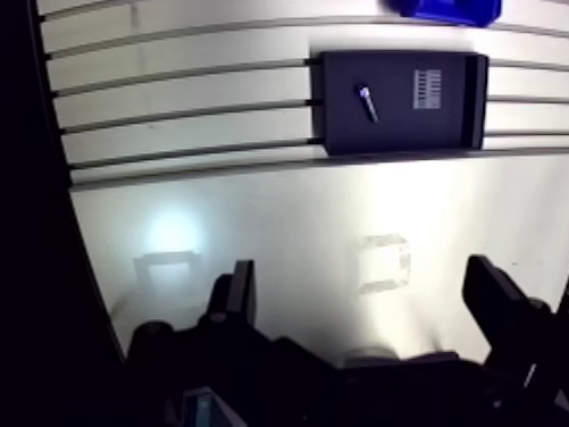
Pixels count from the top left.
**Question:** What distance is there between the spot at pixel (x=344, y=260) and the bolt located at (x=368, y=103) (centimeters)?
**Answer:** 22.3cm

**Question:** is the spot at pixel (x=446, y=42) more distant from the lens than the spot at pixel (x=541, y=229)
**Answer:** no

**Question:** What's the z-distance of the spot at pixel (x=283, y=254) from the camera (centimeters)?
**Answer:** 59.4cm

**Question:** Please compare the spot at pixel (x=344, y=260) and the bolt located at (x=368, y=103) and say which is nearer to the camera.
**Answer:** the bolt located at (x=368, y=103)

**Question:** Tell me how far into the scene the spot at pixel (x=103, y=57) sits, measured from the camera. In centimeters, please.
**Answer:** 46.7cm

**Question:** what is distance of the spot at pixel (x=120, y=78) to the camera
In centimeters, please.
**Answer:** 48.6cm

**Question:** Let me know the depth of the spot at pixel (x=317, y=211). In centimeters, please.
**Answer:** 56.9cm

